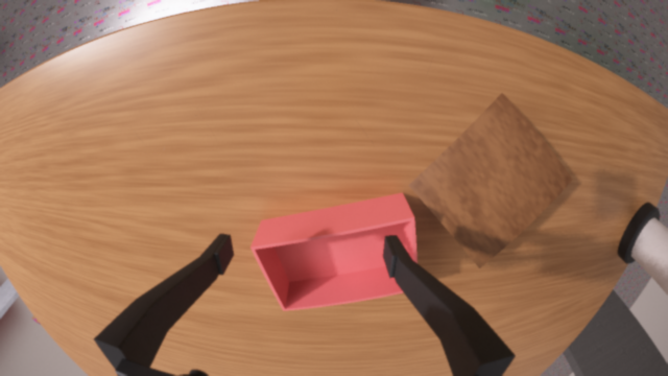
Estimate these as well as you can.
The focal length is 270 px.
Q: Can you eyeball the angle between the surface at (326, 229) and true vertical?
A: 1°
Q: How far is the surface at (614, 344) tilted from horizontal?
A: 90°
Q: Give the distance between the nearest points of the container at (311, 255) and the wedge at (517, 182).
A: 0.6 centimeters
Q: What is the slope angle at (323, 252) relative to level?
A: 0°
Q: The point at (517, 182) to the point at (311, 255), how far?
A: 15.2 centimeters
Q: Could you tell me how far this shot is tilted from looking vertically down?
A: 26°
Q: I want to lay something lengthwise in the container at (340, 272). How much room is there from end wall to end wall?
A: 9.4 centimeters
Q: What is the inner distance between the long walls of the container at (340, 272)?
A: 5.8 centimeters
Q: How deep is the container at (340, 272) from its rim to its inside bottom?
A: 2.9 centimeters
